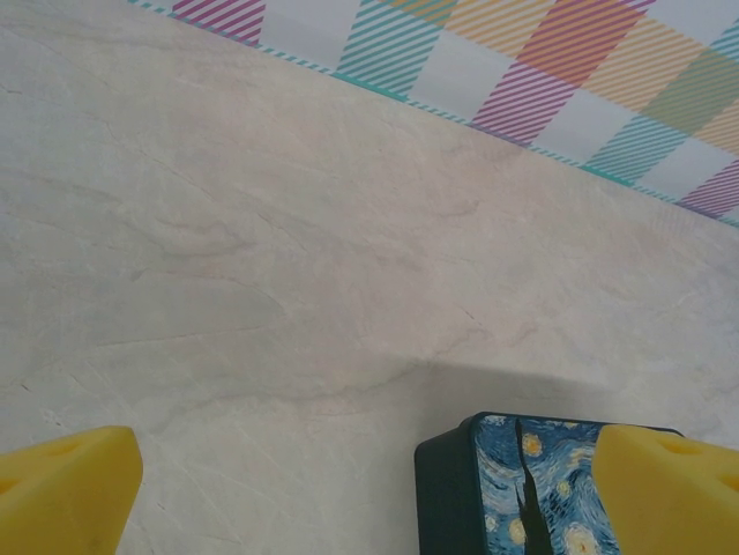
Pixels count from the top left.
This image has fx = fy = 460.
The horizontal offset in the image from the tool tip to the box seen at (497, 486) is 7.0 centimetres to the right.
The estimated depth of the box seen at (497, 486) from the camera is 23.7 centimetres.
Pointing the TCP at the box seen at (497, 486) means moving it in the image down.
